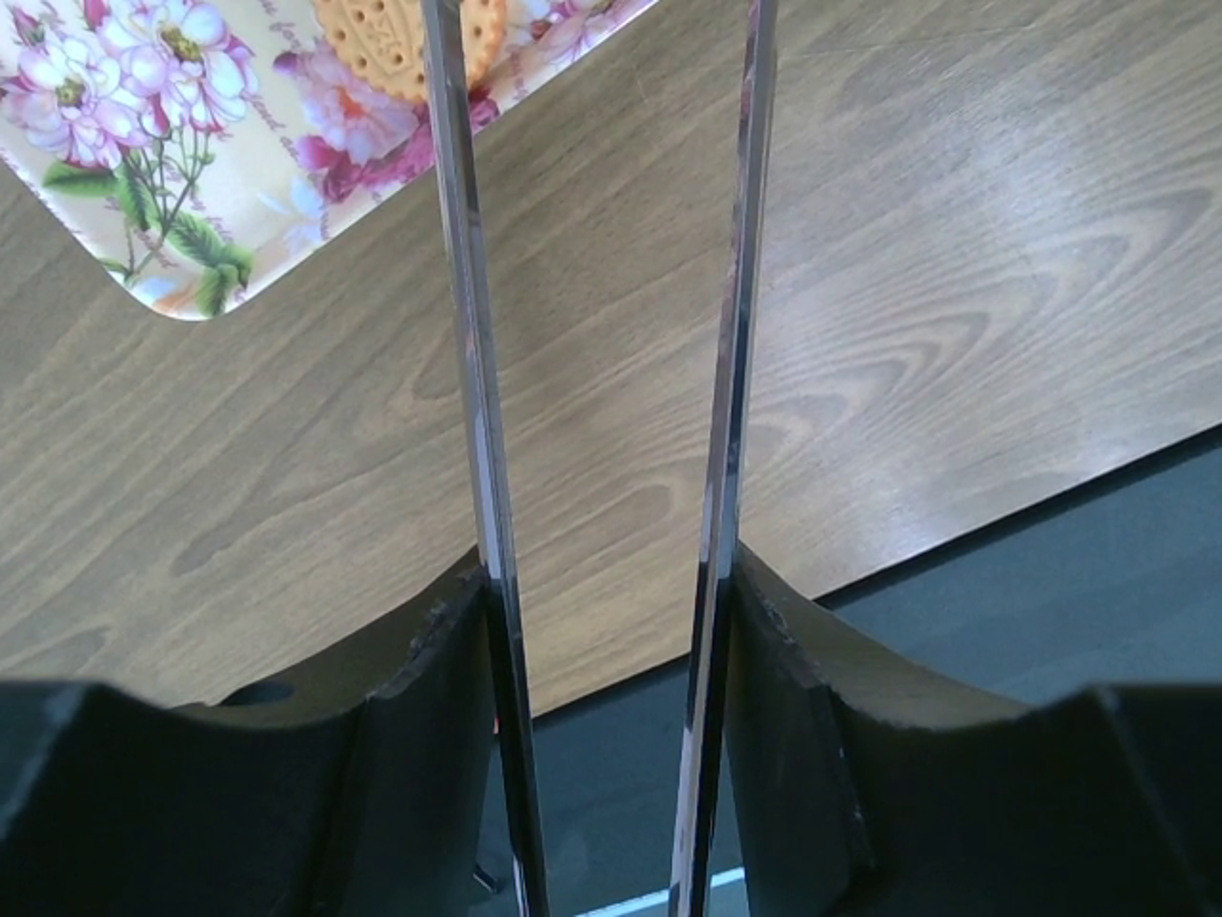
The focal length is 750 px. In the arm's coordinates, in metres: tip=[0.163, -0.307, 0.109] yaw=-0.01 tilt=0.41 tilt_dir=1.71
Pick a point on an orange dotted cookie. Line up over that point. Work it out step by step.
Orange dotted cookie: at (405, 42)
Going straight down, the gripper lands at: (631, 377)
Error right in the image ≈ -0.055 m
Error up in the image ≈ 0.093 m
Image right, in the arm's axes = (cos(yaw), sin(yaw)) = (cos(-0.01), sin(-0.01)) = (1.000, -0.010)
Image up, in the arm's axes = (-sin(yaw), cos(yaw)) = (0.010, 1.000)
Move = error right * image right + error up * image up = -0.055 * (1.000, -0.010) + 0.093 * (0.010, 1.000) = (-0.054, 0.094) m
Target = tip + move = (0.163, -0.307) + (-0.054, 0.094) = (0.109, -0.213) m
Distance to move = sqrt((-0.054)^2 + 0.094^2) = 0.108 m
Lined up before moving (within 0.02 m)? 0.108 >= 0.02, so no
